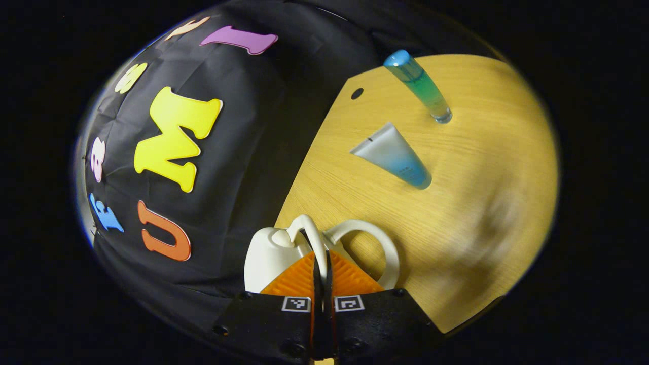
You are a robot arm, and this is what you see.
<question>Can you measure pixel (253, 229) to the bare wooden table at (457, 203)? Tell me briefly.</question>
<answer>Around 0.604 meters.</answer>
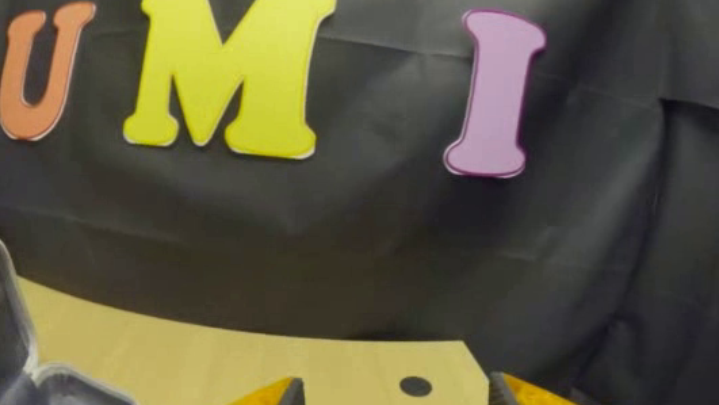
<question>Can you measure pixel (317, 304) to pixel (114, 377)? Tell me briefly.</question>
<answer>Around 0.392 meters.</answer>
